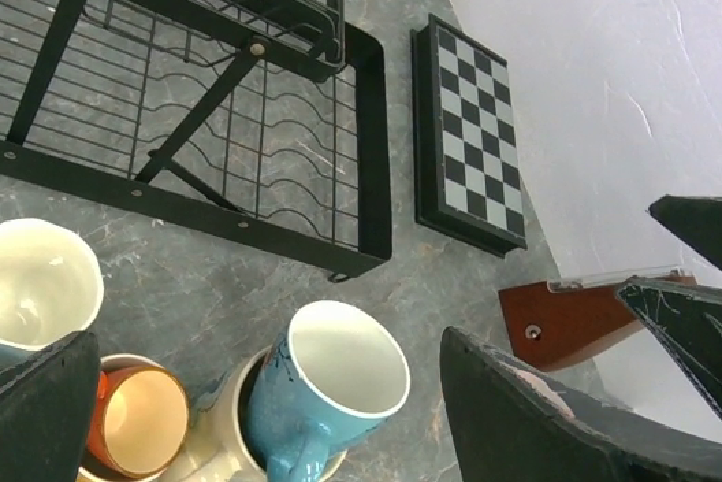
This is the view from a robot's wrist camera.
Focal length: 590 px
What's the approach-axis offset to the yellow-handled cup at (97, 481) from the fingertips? about 4.2 centimeters
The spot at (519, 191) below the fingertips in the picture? no
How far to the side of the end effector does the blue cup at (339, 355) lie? right: 4.5 centimeters
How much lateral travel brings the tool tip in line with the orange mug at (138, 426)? left: 7.8 centimeters
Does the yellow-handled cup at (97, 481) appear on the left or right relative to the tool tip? left
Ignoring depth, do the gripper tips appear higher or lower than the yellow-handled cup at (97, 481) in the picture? higher
